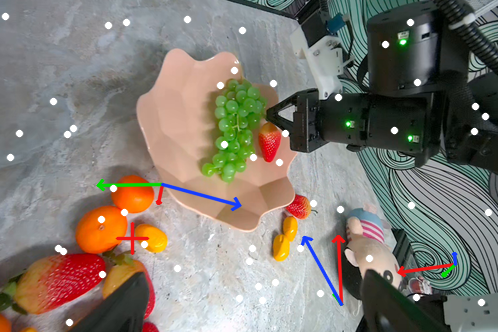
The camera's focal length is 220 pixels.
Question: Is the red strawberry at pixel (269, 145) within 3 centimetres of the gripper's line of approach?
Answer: No.

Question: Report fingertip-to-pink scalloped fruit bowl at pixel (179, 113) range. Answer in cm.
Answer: It measures 26.9 centimetres.

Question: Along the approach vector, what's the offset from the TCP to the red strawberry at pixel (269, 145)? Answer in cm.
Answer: 26.6 centimetres forward.

